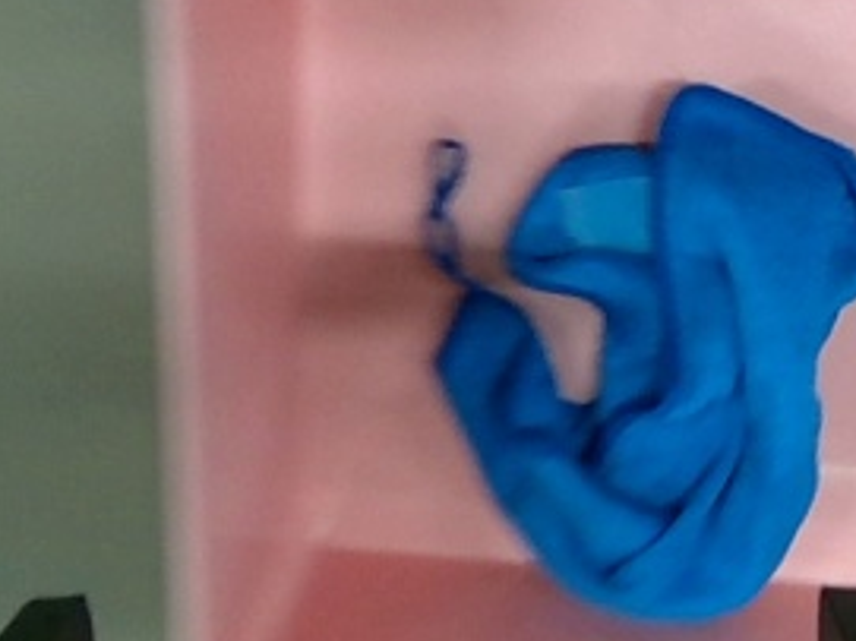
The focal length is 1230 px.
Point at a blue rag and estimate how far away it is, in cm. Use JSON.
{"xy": [715, 241], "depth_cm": 36.7}
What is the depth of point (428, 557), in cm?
43.8
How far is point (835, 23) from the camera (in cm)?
38.1
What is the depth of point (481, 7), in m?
0.386
